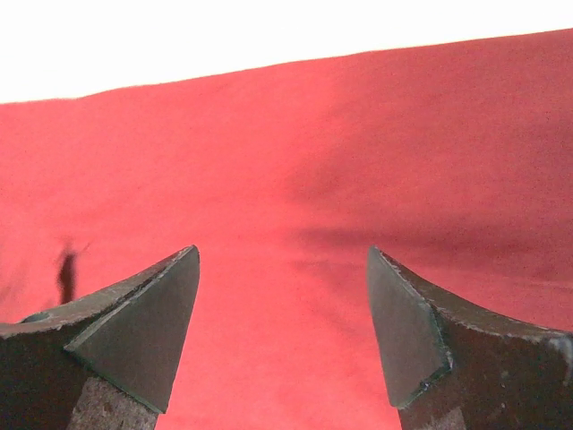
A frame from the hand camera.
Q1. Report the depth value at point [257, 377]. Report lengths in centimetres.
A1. 24.2 cm

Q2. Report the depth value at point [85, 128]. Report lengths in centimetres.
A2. 23.8 cm

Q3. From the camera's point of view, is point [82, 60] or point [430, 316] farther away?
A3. Point [82, 60]

